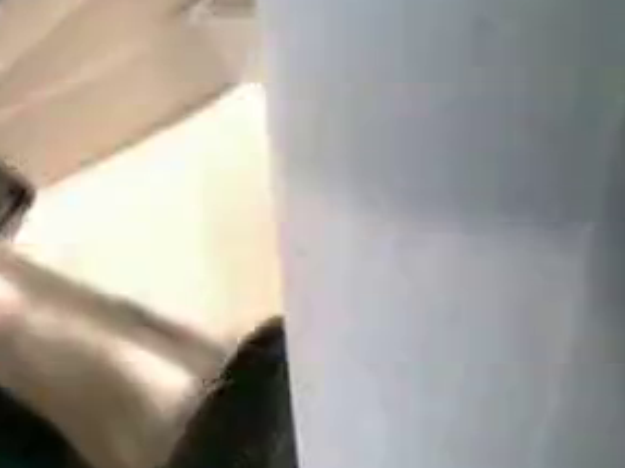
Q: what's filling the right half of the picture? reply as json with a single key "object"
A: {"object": "large smooth pale grey surface"}
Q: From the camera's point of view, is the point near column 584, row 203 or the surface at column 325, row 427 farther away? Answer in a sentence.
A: In terms of distance to the camera, between the surface at column 325, row 427 and the point near column 584, row 203 the larger belongs to the surface at column 325, row 427.
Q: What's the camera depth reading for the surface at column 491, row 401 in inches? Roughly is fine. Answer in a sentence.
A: The camera sees the surface at column 491, row 401 at a depth of 2 inches.
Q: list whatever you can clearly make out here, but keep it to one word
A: surface
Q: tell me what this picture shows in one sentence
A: a blurry, tilted close-up with a big smooth pale grey surface on the right, and a bright cream area with beige shapes and some dark blurry bits on the left.
